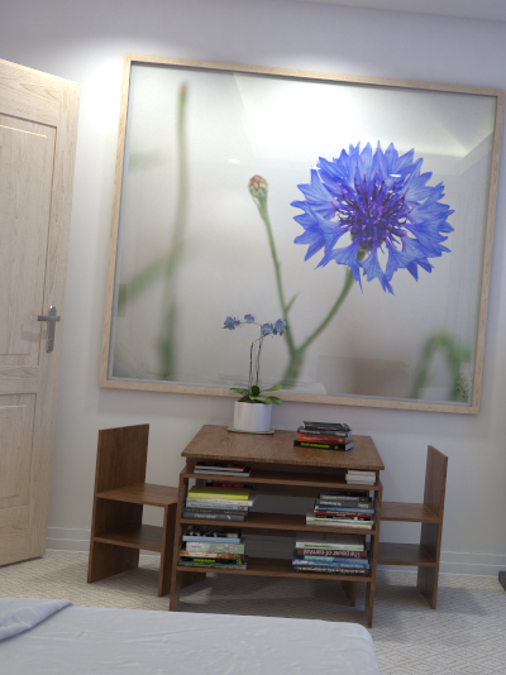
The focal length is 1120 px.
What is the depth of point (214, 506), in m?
4.155
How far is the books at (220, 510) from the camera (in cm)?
415.8
